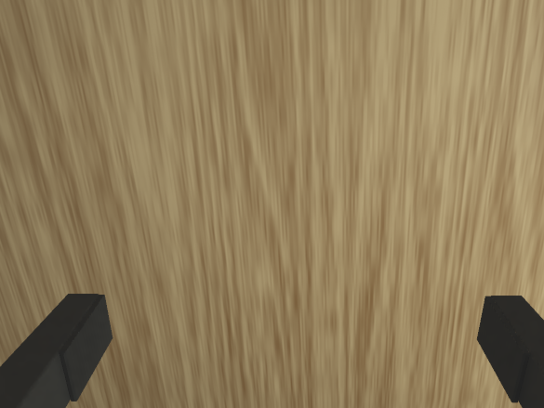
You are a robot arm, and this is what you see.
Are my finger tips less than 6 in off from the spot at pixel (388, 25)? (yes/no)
no

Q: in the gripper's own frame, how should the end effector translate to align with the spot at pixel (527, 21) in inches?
7.8 in right, 2.5 in up

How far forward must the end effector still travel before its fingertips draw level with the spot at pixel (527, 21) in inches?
about 12.2 in

